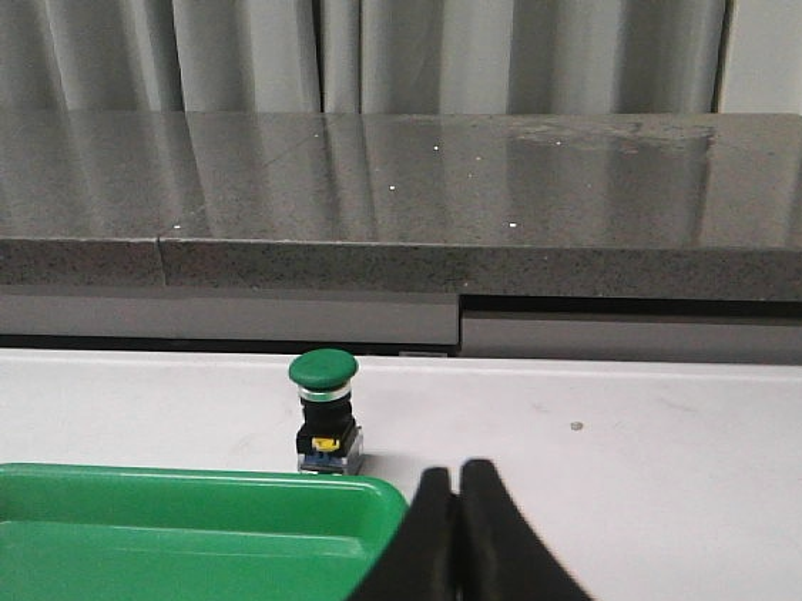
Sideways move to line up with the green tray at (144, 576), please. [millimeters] Approximately 157 mm left.
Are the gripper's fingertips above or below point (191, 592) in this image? The gripper's fingertips appear above point (191, 592) in the image.
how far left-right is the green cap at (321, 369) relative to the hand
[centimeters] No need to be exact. Looks like 8 cm left.
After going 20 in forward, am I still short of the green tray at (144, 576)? no
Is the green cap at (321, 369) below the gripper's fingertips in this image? No.
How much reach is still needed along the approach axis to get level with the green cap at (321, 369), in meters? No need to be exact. Roughly 0.26 m.
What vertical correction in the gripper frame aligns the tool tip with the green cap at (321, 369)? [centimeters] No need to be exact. Go 9 cm down.
